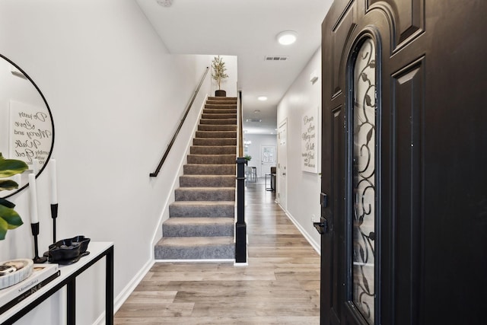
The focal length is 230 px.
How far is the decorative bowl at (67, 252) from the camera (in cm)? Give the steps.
Opposite edges: (44, 253), (90, 242)
Real span ≈ 21.5 cm
Apparent span = √((90 - 44)² + (253 - 242)²) = 47 px
Distance from the camera = focal length × real span / apparent span = 230 × 21.5 / 47 = 105.2 cm
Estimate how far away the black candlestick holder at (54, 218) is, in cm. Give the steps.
Opposite edges: (54, 203), (54, 243)
Real span ≈ 19.1 cm
Apparent span = 243 - 203 = 40 px
Distance from the camera = focal length × real span / apparent span = 230 × 19.1 / 40 = 109.8 cm
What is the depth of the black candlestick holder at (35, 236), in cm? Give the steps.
Opposite edges: (32, 222), (40, 263)
Real span ≈ 18.6 cm
Apparent span = √((40 - 32)² + (263 - 222)²) = 42 px
Distance from the camera = focal length × real span / apparent span = 230 × 18.6 / 42 = 101.9 cm
